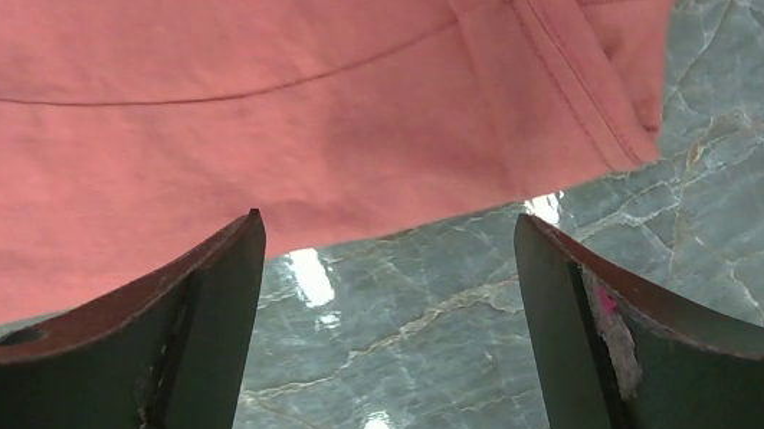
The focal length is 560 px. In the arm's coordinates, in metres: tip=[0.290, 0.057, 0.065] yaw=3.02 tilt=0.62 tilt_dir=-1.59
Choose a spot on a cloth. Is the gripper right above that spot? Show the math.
Cloth: at (351, 19)
Where the gripper would land: (401, 172)
Error right in the picture ≈ -0.016 m
Error up in the picture ≈ 0.054 m
Picture right, in the arm's axes = (cos(yaw), sin(yaw)) = (cos(3.02), sin(3.02)) = (-0.993, 0.121)
Picture up, in the arm's axes = (-sin(yaw), cos(yaw)) = (-0.121, -0.993)
Move = error right × picture right + error up × picture up = -0.016 × (-0.993, 0.121) + 0.054 × (-0.121, -0.993) = (0.009, -0.056) m
Target = tip + move = (0.290, 0.057) + (0.009, -0.056) = (0.299, 0.001) m
Distance to move = √(0.009² + (-0.056)²) = 0.057 m
Lined up (within 0.02 m)? 0.057 ≥ 0.02, so no
